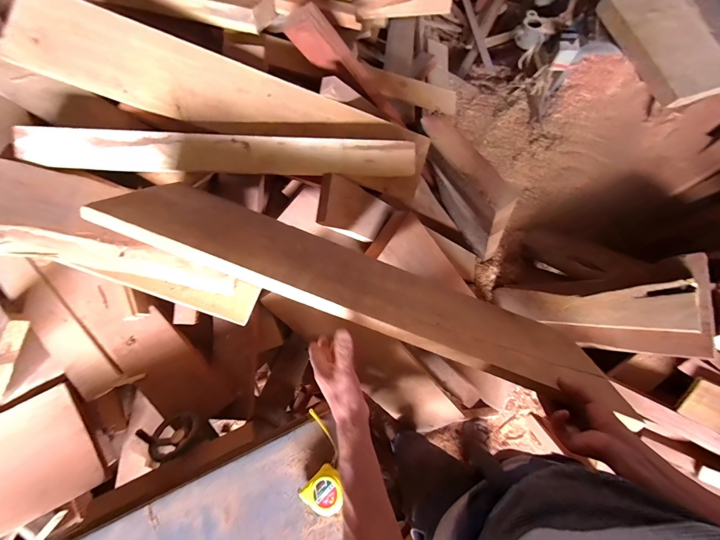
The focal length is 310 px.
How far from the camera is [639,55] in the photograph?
2.834 ft

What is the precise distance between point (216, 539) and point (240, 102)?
2.962 ft

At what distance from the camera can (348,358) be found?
0.46 m

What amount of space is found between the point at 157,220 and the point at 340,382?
0.42 meters

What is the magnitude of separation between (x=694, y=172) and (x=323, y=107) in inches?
53.96

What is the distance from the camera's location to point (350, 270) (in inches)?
25.07

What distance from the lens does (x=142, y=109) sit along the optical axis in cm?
71.0

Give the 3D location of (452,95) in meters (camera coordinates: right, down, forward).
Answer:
(0.352, -0.667, 1.184)

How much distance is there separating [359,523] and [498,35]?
6.799 feet

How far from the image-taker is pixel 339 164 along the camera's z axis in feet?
2.50

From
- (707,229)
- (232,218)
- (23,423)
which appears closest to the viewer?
(232,218)

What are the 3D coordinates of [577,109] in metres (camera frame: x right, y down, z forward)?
(0.908, -0.669, 1.293)

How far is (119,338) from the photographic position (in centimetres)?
77.2

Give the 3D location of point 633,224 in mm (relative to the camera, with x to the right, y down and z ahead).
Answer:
(1176, -196, 1330)

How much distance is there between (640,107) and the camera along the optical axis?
1.19 metres

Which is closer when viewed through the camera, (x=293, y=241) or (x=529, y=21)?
(x=293, y=241)

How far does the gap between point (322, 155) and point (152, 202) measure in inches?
14.71

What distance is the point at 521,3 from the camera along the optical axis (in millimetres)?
1613

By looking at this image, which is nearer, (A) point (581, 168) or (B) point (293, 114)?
(B) point (293, 114)

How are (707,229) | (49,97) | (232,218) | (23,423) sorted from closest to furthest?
(232,218), (49,97), (23,423), (707,229)

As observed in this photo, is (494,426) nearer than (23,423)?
No

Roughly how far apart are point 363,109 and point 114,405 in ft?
4.06

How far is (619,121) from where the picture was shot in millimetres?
1240
